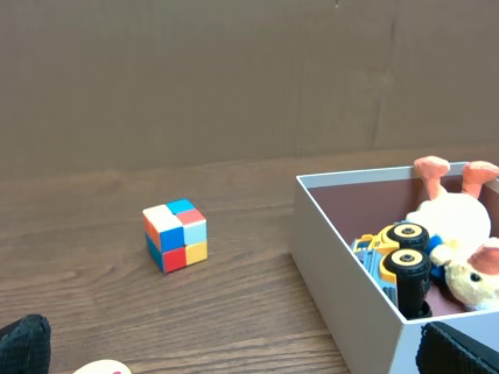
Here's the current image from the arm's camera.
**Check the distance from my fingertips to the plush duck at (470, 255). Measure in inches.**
About 12.4 inches straight-line.

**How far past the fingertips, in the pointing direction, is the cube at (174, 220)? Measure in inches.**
Approx. 10.0 inches.

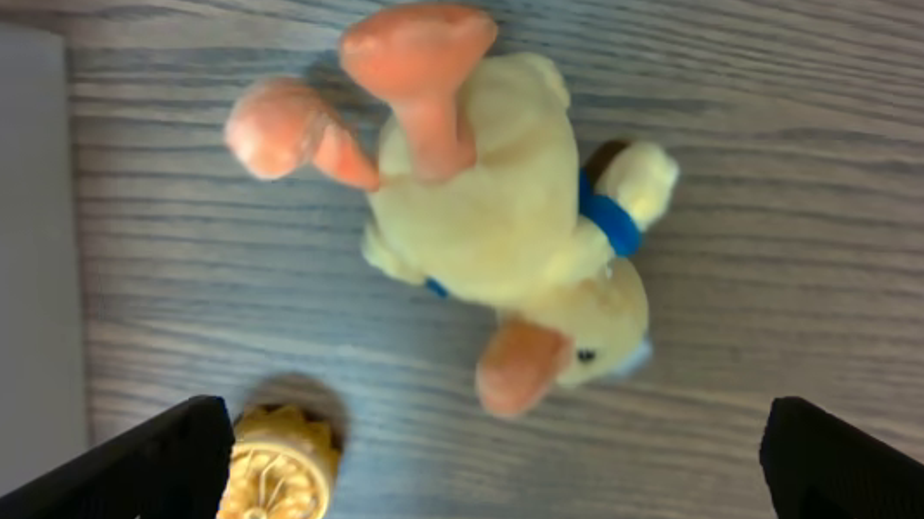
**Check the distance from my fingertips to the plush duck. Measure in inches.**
About 2.7 inches straight-line.

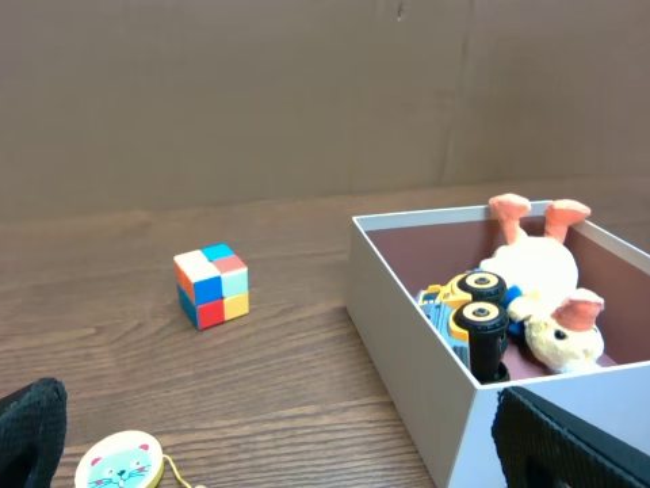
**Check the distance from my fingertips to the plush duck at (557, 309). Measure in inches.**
About 12.1 inches straight-line.

